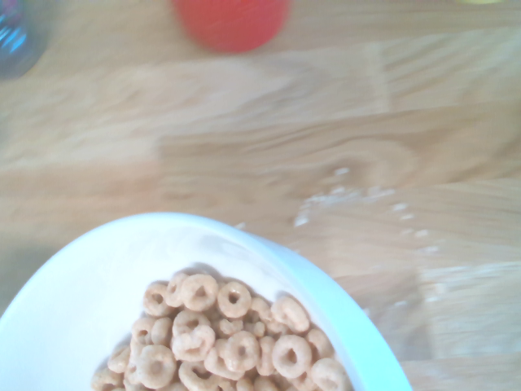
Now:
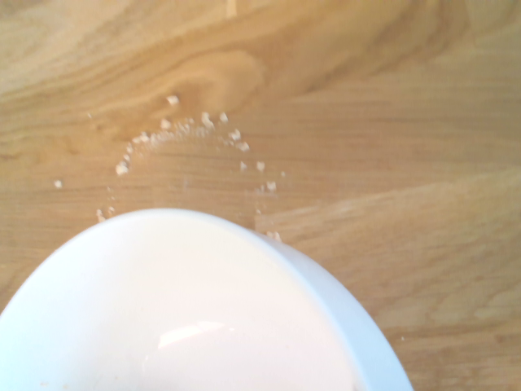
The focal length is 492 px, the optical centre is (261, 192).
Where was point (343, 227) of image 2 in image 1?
[485, 283]
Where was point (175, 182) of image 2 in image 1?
[348, 238]
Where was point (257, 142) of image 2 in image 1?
[416, 214]
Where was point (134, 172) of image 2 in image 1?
[311, 225]
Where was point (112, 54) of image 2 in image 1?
[279, 123]
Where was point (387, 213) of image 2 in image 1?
[511, 273]
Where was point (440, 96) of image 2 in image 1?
out of view
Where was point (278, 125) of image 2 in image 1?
[432, 202]
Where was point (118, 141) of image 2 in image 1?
[293, 197]
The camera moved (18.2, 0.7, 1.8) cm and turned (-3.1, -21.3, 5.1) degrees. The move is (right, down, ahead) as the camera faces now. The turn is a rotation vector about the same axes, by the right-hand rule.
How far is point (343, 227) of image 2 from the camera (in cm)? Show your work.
In image 1: (485, 283)
Lens distortion: small
With the camera's turn undone = (485, 283) rotated by (3.1, 21.3, -5.1) degrees = (772, 243)
Shift in x = 772 − 343 = 429 px
Pixels from centre = 772 − 261 = 511 px
Depth = (focal length × move right − pixels from centre × move ahead) ÷ shift = (492 × 18.2 − 511 × 1.8) ÷ 429 = (8954.4 − 919.8) ÷ 429 = 8034.6 ÷ 429 = 18.7 cm
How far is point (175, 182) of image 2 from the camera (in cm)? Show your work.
In image 1: (348, 238)
Lens distortion: small
With the camera's turn undone = (348, 238) rotated by (3.1, 21.3, -5.1) degrees = (563, 198)
Shift in x = 563 − 175 = 388 px
Pixels from centre = 563 − 261 = 302 px
Depth = (focal length × move right − pixels from centre × move ahead) ÷ shift = (492 × 18.2 − 302 × 1.8) ÷ 388 = (8954.4 − 543.6) ÷ 388 = 8410.8 ÷ 388 = 21.7 cm
